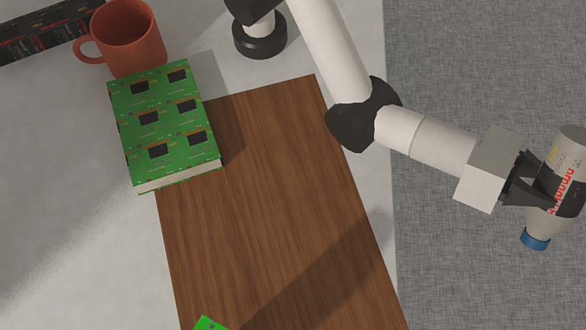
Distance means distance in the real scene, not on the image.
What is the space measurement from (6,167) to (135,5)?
0.30 meters

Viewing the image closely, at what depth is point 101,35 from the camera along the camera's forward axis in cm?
86.6

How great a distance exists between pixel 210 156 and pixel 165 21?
0.28 m

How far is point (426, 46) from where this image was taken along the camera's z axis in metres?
1.68

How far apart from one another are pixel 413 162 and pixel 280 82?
0.72 metres

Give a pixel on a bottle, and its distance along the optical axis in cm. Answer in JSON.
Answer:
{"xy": [558, 186], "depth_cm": 59.4}

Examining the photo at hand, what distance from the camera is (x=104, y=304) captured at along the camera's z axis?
0.73 m

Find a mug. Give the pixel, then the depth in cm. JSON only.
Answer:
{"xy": [124, 30], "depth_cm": 90.2}

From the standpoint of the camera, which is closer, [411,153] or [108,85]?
[411,153]

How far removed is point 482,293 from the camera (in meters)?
1.35

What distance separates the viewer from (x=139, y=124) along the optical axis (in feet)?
2.69

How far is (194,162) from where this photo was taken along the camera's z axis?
789 mm

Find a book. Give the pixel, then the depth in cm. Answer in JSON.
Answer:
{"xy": [163, 126], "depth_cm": 81.6}

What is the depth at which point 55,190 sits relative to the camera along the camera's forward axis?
81.0cm

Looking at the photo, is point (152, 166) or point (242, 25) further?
point (242, 25)

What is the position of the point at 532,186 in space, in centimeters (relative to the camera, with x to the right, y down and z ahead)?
(25.9, 2.4, 62.6)

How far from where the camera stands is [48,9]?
910 mm

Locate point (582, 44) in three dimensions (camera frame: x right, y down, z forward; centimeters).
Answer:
(82.9, -34.4, 166.2)

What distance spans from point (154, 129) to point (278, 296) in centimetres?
29.0

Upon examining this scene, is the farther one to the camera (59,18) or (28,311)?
(59,18)
